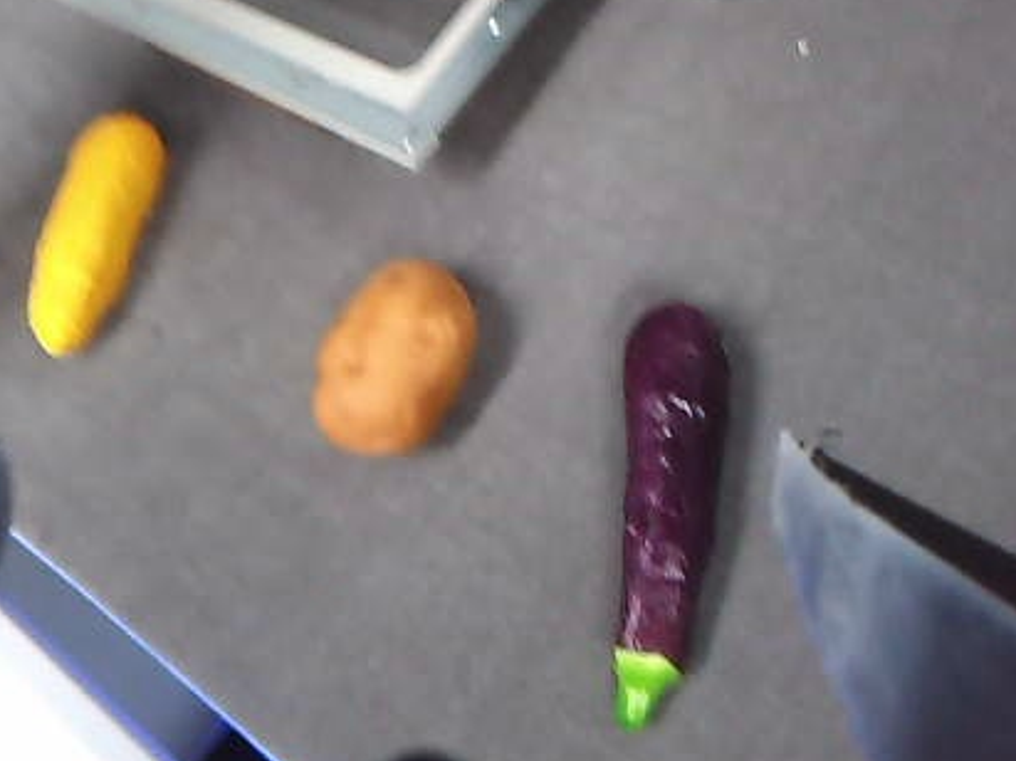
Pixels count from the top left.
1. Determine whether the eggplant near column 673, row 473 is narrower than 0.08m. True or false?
true
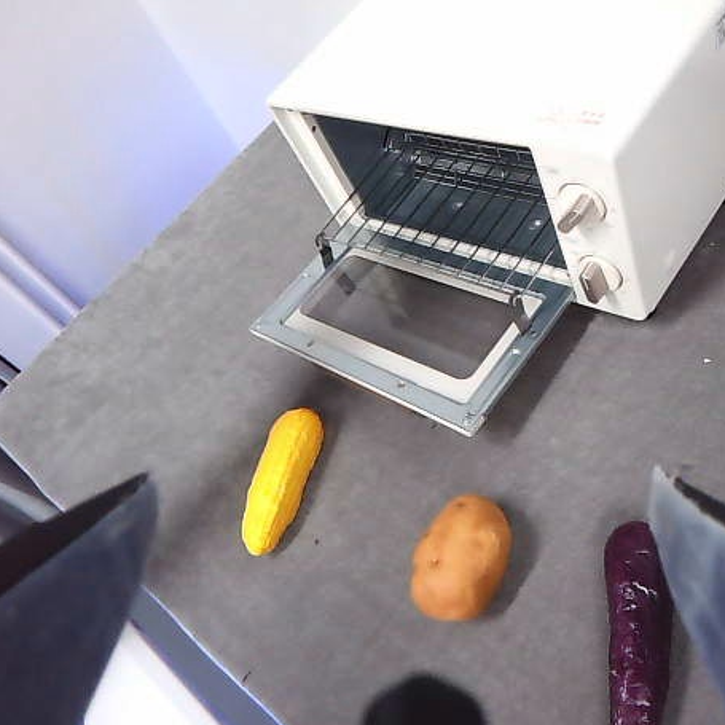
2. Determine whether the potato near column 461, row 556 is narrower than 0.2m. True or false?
true
